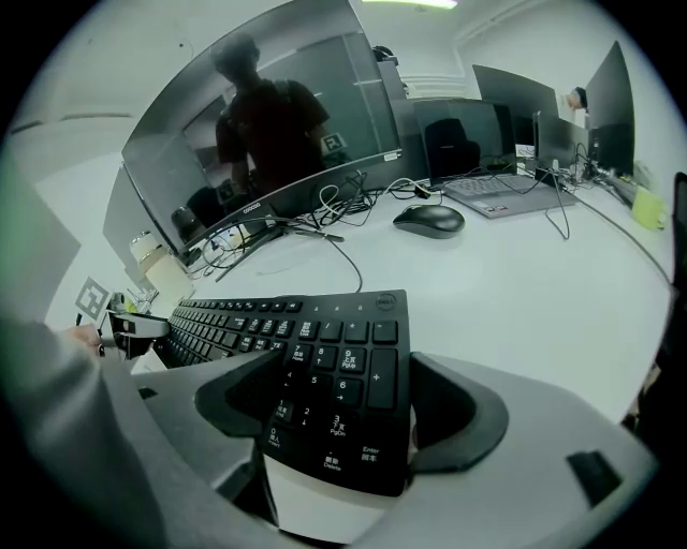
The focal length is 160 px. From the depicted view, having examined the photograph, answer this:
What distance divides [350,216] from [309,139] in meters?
0.186

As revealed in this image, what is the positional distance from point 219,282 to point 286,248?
0.190 m

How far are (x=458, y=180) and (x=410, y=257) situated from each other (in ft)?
1.139

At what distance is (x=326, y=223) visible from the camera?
1.238ft

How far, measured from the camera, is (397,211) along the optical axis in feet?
1.032

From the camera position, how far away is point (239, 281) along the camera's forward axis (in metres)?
0.299

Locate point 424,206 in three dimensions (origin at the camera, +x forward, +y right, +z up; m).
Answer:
(0.218, 0.118, 0.100)

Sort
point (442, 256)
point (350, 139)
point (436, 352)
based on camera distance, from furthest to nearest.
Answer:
point (350, 139) > point (442, 256) > point (436, 352)

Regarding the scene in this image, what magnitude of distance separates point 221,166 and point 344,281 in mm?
337

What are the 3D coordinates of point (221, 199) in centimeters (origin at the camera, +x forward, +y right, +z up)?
(28.5, -26.9, 16.1)

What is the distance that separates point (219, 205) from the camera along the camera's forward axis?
292mm

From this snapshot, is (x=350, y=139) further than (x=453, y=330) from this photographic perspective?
Yes

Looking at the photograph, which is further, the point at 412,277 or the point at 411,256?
the point at 411,256

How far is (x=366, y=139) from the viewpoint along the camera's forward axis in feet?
0.761

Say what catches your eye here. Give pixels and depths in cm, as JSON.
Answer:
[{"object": "black mouse", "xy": [430, 219], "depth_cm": 20.0}]

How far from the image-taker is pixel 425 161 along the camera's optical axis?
397 millimetres

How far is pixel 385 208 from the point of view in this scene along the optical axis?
0.345 m

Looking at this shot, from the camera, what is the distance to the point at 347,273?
8.37 inches
